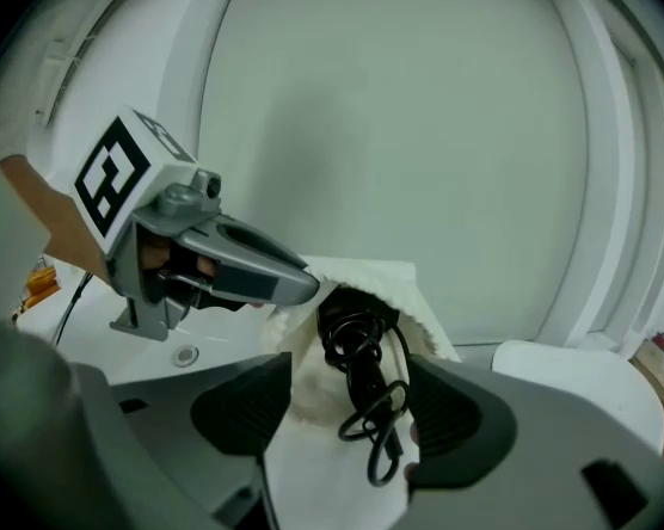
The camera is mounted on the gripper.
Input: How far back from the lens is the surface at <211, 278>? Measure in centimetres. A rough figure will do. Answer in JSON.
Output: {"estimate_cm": 11}
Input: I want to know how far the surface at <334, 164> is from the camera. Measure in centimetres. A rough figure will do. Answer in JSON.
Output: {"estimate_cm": 48}
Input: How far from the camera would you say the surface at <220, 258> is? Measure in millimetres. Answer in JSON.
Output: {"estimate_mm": 104}
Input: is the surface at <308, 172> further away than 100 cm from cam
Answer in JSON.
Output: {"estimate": false}
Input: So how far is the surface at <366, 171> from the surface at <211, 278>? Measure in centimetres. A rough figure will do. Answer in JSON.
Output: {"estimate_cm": 49}
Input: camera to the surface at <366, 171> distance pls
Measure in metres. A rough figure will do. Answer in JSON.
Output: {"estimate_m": 0.47}
